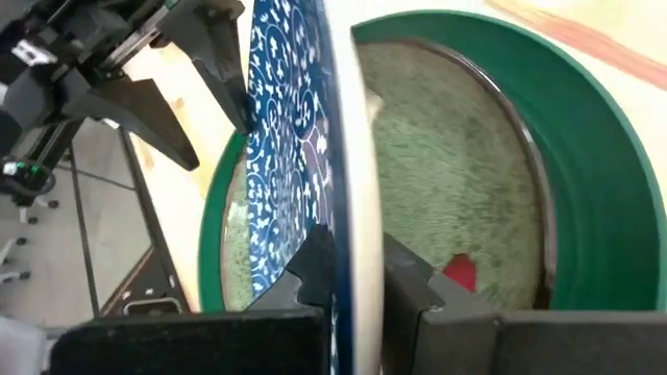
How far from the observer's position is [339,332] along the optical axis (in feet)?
0.232

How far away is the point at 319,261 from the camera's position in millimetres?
79

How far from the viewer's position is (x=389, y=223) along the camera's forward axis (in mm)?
186

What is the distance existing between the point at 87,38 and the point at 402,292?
216 mm

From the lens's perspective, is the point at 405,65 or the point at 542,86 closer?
the point at 542,86

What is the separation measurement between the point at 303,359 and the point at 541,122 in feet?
0.498

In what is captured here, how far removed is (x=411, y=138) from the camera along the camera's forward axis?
0.190m

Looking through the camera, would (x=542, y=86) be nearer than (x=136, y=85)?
Yes

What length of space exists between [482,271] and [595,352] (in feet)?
0.414

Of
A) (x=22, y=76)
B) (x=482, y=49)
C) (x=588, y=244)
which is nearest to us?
(x=588, y=244)

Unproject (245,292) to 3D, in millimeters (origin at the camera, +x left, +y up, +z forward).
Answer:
(58, -71, 224)

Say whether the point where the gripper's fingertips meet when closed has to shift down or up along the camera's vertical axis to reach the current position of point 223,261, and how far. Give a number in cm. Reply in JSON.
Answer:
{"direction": "down", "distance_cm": 3.5}

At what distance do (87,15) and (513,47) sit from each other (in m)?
0.216

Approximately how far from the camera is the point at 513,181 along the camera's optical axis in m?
0.152

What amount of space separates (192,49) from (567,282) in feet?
0.686

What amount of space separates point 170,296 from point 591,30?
0.340 m

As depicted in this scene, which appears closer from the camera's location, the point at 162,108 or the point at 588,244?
the point at 588,244

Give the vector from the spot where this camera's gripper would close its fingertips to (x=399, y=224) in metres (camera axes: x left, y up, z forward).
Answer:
(-0.025, -0.002, 0.073)

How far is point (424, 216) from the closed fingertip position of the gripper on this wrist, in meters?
0.076

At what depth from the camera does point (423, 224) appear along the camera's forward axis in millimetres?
175

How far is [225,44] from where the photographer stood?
0.196 metres

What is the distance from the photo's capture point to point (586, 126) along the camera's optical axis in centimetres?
13.3

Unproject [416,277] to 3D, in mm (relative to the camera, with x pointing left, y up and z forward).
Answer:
(-18, -20, 72)

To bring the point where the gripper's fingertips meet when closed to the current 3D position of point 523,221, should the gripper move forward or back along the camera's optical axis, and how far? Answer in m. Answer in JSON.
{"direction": "forward", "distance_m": 0.036}

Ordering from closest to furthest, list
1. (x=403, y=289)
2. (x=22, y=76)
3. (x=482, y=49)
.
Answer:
(x=403, y=289)
(x=482, y=49)
(x=22, y=76)

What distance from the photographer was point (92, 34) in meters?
0.184

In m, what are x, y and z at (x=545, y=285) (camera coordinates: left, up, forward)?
(-0.085, -0.040, 0.134)
